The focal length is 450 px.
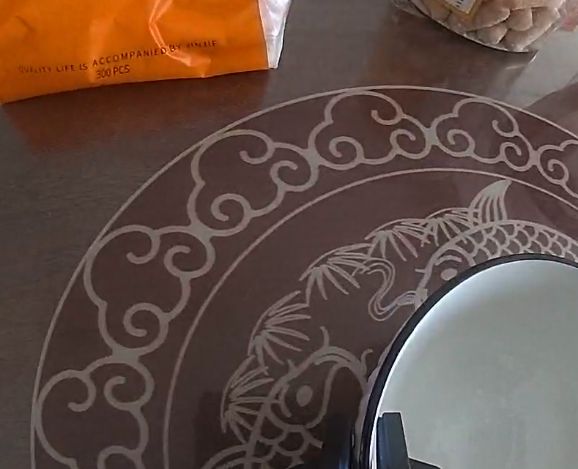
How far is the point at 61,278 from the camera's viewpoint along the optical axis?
0.539 ft

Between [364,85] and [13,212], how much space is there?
174 millimetres

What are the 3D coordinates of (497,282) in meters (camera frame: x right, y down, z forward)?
(0.059, 0.013, 0.119)

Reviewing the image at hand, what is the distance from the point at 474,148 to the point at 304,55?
97 millimetres

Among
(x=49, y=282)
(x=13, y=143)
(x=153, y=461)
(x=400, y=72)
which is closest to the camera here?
(x=153, y=461)

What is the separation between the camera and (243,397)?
0.15 metres

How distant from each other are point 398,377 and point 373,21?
203mm

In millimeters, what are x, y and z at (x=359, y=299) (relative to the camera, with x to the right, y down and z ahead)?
(27, 25, 169)

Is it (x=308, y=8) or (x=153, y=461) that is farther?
(x=308, y=8)

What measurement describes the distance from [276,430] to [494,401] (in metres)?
0.08

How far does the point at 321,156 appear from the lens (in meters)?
0.19

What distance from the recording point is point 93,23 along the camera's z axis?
0.554ft

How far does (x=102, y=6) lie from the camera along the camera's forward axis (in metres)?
0.17

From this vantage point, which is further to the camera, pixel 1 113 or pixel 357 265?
pixel 1 113

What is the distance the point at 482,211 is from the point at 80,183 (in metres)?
0.18

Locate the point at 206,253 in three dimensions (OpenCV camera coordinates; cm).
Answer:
(-3.2, 0.7, 17.2)

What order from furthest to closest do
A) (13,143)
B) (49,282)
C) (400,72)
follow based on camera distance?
(400,72), (13,143), (49,282)

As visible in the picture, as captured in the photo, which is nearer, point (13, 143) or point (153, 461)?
point (153, 461)

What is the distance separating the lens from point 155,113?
198 millimetres

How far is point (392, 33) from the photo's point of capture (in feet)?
0.77

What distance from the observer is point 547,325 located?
125 mm

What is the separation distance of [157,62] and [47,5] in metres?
0.06

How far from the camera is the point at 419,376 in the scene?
0.400 ft
